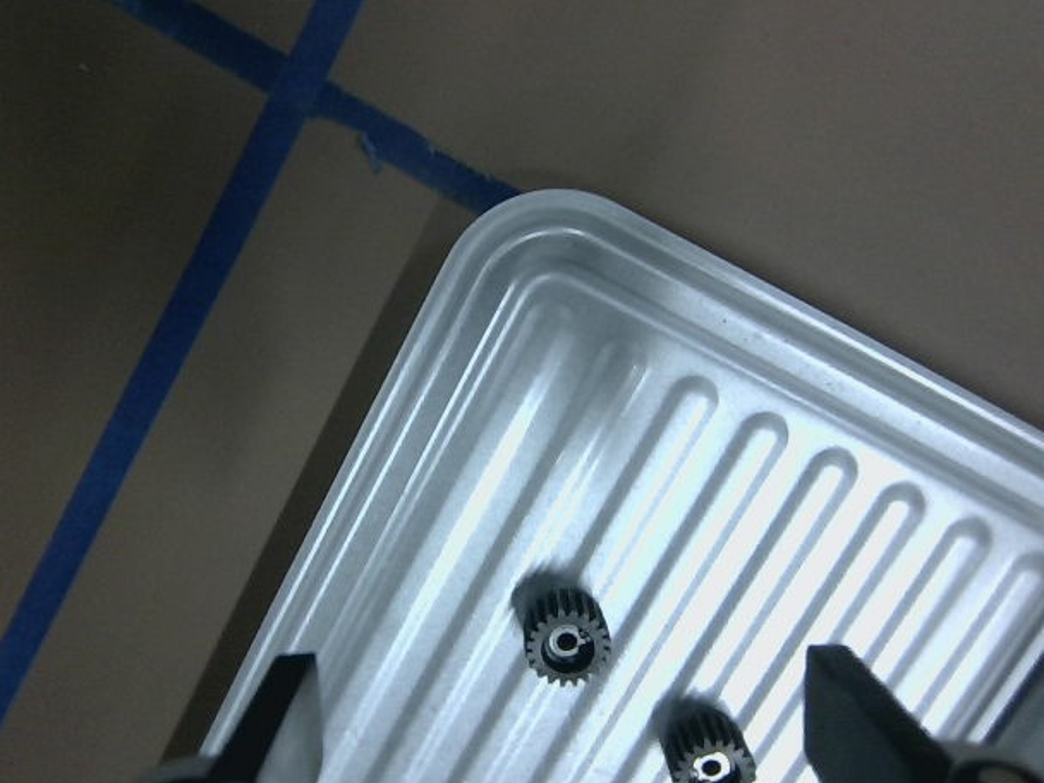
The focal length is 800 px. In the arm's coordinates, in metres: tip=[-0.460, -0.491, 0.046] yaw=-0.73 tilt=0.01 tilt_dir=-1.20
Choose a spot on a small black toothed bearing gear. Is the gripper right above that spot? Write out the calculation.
Small black toothed bearing gear: at (569, 644)
Spot straight below the gripper: (542, 582)
Offset right in the image ≈ 0.006 m
Offset up in the image ≈ -0.016 m
Image right, in the arm's axes = (cos(yaw), sin(yaw)) = (cos(-0.73), sin(-0.73)) = (0.745, -0.667)
Image up, in the arm's axes = (-sin(yaw), cos(yaw)) = (0.667, 0.745)
Move = offset right · image right + offset up · image up = 0.006 · (0.745, -0.667) + (-0.016) · (0.667, 0.745) = (-0.006, -0.016) m
Target = tip + move = (-0.460, -0.491) + (-0.006, -0.016) = (-0.466, -0.507) m
Length of the move = √((-0.006)² + (-0.016)²) = 0.017 m
Lined up (within 0.02 m)? 0.017 < 0.02, so yes
